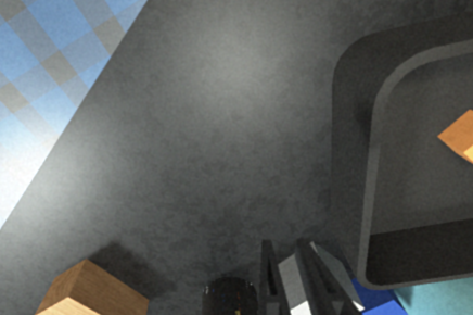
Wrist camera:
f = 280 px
Q: Please give the horizontal and the vertical move that line up the jaws with the block @ (94, 307).
a. left: 0.13 meters, down: 0.12 meters
b. left: 0.13 meters, up: 0.12 meters
c. right: 0.13 meters, up: 0.12 meters
d. right: 0.13 meters, down: 0.12 meters
A: a.
Q: right shift needed to reach the block @ (379, 304)?
a. Yes
b. No
A: a.
Q: How much does the wrist need to advance for the fingertips to be even with pixel (328, 15)?
a. 0.05 meters
b. 0.08 meters
A: b.
